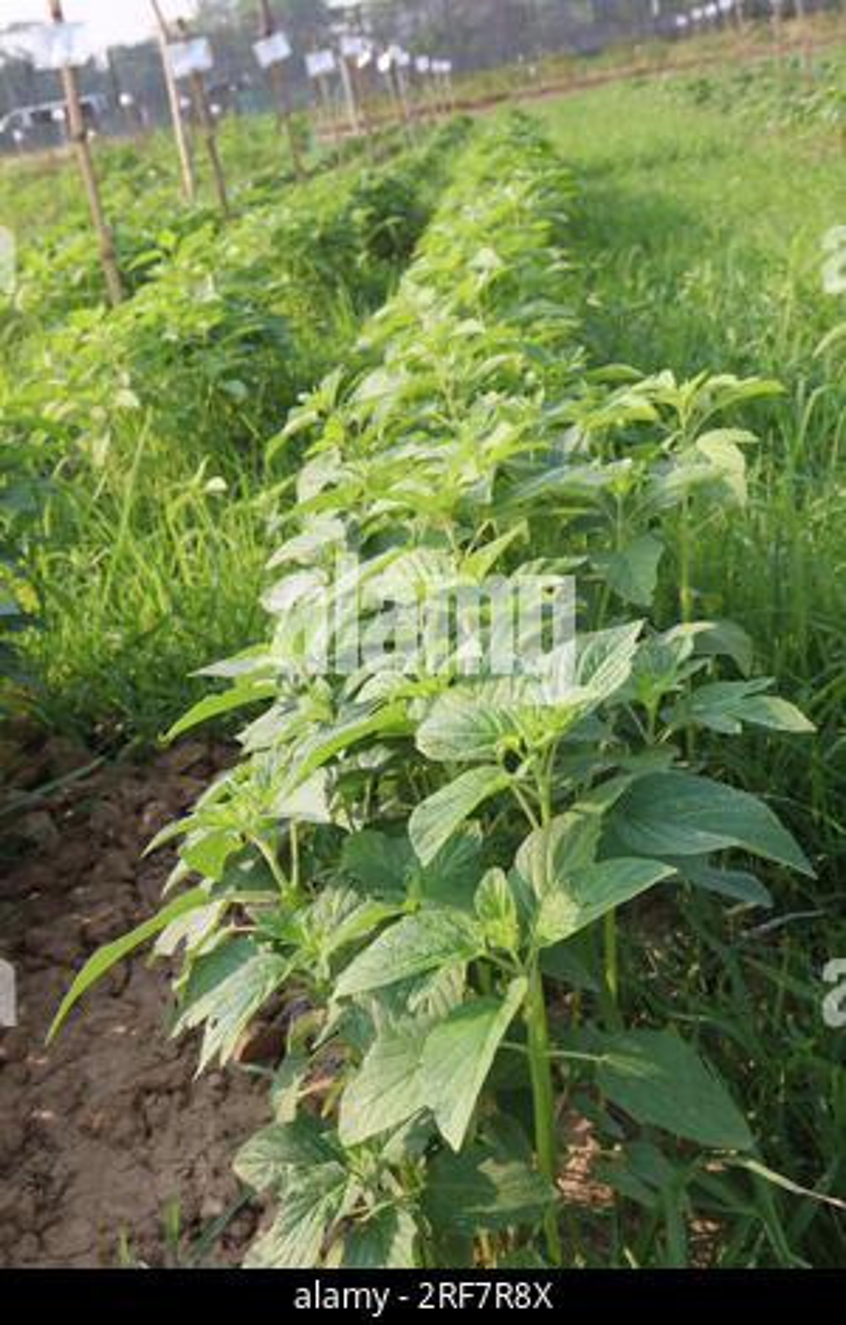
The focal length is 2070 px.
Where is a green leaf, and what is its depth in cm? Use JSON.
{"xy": [700, 821], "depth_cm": 171.6}
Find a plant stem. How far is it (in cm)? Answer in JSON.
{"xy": [542, 1100], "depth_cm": 167.7}
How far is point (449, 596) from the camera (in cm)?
203.4
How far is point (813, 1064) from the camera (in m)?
1.926
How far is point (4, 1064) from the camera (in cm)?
235.6
